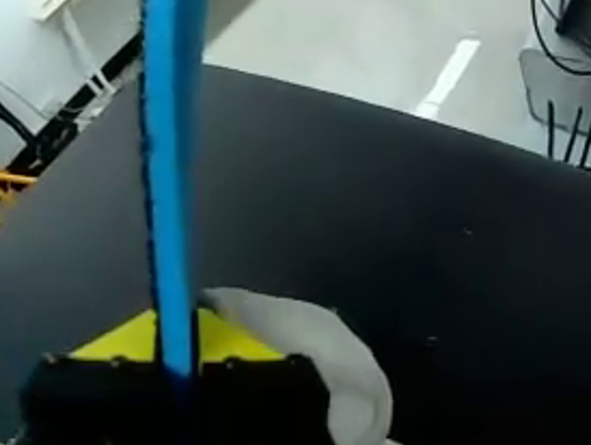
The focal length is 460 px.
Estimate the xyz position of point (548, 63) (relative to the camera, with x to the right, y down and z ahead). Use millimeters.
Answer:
(532, -280, 775)

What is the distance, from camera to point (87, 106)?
9.276ft

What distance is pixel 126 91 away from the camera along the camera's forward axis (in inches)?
23.24

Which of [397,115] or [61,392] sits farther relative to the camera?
[397,115]

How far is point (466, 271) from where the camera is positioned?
8.80 inches

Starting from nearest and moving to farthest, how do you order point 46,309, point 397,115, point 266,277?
point 266,277, point 397,115, point 46,309

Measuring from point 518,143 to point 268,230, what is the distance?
39.35 inches

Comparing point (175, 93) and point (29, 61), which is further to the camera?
point (29, 61)

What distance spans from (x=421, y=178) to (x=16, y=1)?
3.046 metres

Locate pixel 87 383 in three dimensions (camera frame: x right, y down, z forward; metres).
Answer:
(-0.035, 0.030, 0.072)

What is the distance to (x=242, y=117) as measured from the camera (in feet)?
1.321

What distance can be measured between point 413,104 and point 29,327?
4.266 feet

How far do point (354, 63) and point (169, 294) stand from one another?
5.688 feet

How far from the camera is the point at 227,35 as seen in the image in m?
2.424

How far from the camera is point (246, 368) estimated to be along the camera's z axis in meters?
0.085

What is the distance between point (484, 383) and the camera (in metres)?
0.187

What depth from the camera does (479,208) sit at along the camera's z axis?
0.240 meters
